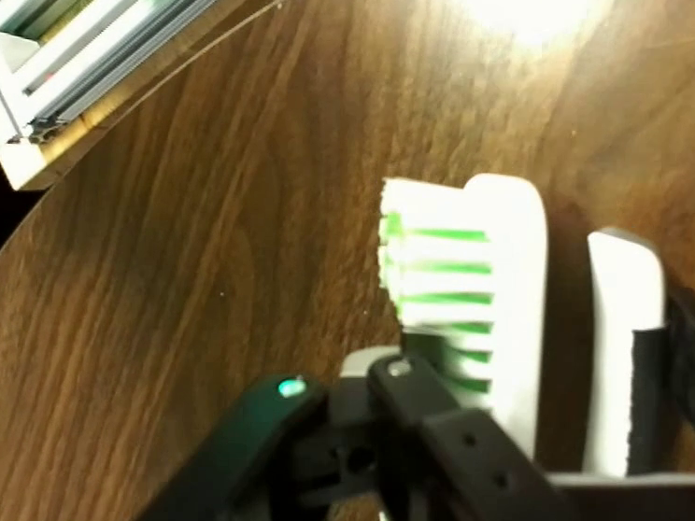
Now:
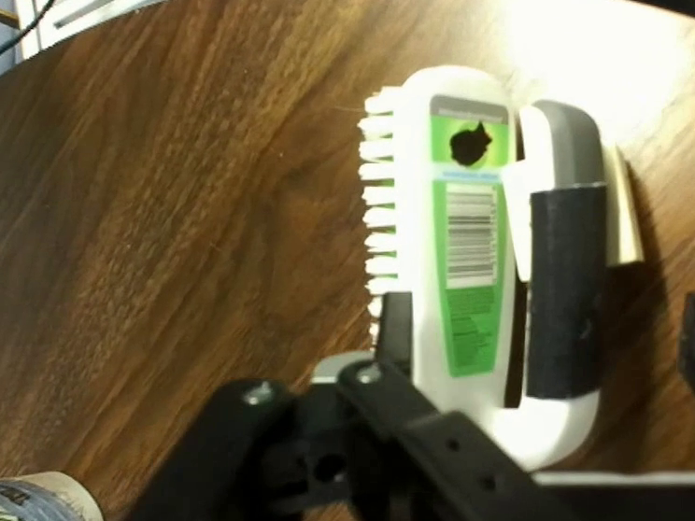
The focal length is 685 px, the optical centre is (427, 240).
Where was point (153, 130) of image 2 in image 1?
[356, 155]
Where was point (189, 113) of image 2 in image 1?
[406, 118]
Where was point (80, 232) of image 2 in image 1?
[284, 317]
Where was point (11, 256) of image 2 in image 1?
[186, 372]
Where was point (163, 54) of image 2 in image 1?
[339, 52]
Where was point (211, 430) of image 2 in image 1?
on the gripper
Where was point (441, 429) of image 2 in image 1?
on the gripper
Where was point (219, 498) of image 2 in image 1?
on the gripper
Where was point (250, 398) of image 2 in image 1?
on the gripper
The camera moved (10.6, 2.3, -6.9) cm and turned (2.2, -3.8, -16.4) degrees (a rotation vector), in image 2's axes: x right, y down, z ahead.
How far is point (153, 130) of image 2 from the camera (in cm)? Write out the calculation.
In image 1: (356, 155)
Lens distortion: small
Without the rotation = (356, 155) rotated by (-2.2, 3.8, 16.4) degrees = (424, 172)
Disparity in x = 424 − 153 = 271 px
Pixels from centre = 424 − 427 = -3 px
Depth = (focal length × move right − pixels from centre × move ahead) / disparity = (685 × 10.6 − (-3) × (-6.9)) / 271 = (7261 − 20.7) / 271 = 7240.3 / 271 = 26.7 cm
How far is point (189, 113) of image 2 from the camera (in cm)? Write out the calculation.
In image 1: (406, 118)
Lens distortion: small
Without the rotation = (406, 118) rotated by (-2.2, 3.8, 16.4) degrees = (482, 150)
Disparity in x = 482 − 189 = 293 px
Pixels from centre = 482 − 427 = 55 px
Depth = (focal length × move right − pixels from centre × move ahead) / disparity = (685 × 10.6 − 55 × (-6.9)) / 293 = (7261 − (-379.5)) / 293 = 7640.5 / 293 = 26.1 cm
